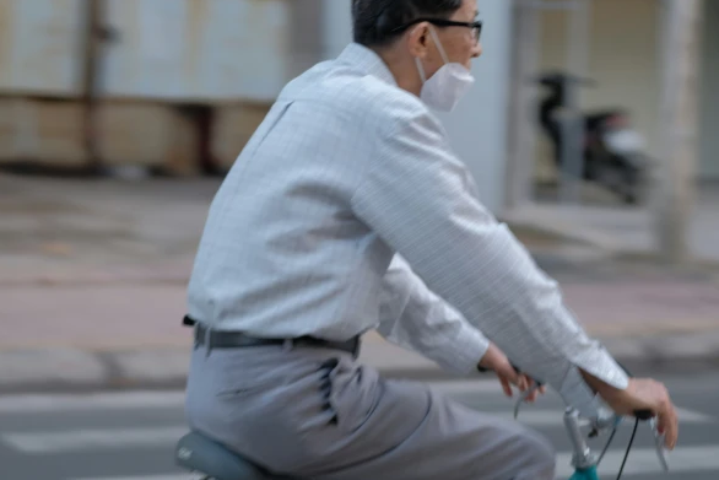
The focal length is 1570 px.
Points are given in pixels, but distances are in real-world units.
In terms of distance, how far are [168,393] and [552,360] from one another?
470 cm

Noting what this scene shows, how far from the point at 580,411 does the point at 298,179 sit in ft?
2.13

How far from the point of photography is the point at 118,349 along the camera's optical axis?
7.56 meters

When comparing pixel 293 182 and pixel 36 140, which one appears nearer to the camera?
pixel 293 182

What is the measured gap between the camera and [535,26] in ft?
43.7

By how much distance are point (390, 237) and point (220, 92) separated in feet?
42.6

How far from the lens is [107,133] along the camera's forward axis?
15343 millimetres

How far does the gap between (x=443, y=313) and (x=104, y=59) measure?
12.6 m

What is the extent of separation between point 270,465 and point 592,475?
0.62 m

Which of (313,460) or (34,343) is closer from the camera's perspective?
(313,460)

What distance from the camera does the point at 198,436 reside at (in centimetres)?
277

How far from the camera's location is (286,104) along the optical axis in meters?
2.81

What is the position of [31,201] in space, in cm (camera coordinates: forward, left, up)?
(1314, 275, 32)

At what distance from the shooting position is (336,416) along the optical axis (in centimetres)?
272

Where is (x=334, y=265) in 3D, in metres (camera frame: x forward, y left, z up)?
(2.68, 0.04, -0.04)

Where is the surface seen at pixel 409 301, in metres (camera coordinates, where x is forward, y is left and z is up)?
(3.08, -0.10, -0.12)

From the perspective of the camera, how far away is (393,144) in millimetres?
2666

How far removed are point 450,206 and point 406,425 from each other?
0.41 meters

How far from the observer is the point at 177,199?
13.9 metres

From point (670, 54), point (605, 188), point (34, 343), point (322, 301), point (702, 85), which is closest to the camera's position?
point (322, 301)

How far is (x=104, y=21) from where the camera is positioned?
1522cm

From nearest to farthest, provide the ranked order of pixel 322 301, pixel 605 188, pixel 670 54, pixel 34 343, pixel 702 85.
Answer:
pixel 322 301 < pixel 34 343 < pixel 670 54 < pixel 605 188 < pixel 702 85
